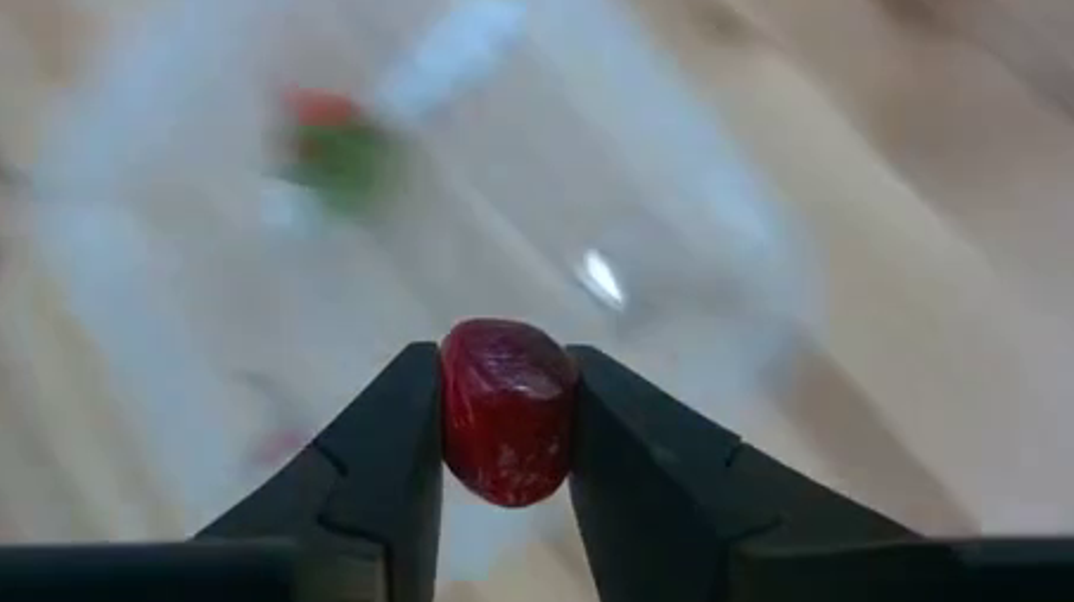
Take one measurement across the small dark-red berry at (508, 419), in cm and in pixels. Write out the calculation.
Real span ≈ 2.3 cm
Opposite edges: (508, 321), (508, 506)
Span in the image = 506 - 321 = 185 px
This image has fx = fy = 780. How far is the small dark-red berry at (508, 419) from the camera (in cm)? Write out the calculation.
Distance = focal length * real span / span in the image = 780 * 2.3 / 185 = 9.7 cm
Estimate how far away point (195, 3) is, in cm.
29.9
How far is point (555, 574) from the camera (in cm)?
23.9
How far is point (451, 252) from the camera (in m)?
0.252
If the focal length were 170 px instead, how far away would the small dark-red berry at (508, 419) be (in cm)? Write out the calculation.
Distance = focal length * real span / span in the image = 170 * 2.3 / 185 = 2.1 cm
